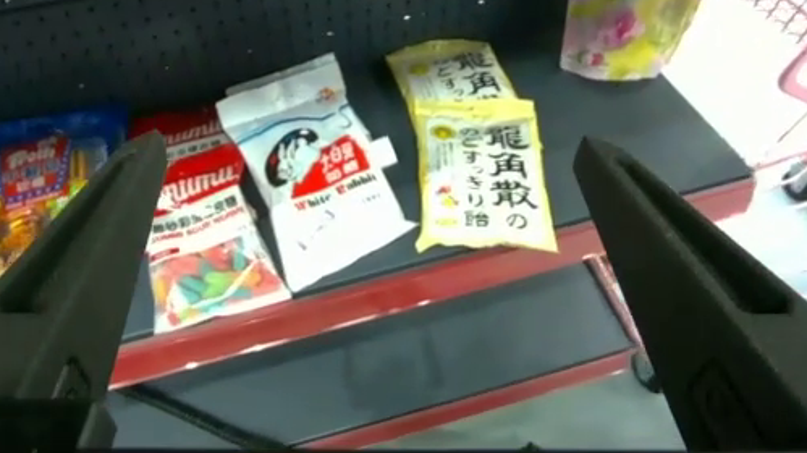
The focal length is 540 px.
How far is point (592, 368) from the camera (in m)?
0.849
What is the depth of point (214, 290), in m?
0.497
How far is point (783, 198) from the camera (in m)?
1.108
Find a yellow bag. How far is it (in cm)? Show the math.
Position in the image: (481, 149)
Edges: (420, 176), (543, 175)
Span in pixels = √((543 − 420)² + (176 − 175)²) = 123 px
Actual span ≈ 12.5 cm
Depth = focal length × actual span / span in pixels = 540 × 12.5 / 123 = 54.9 cm
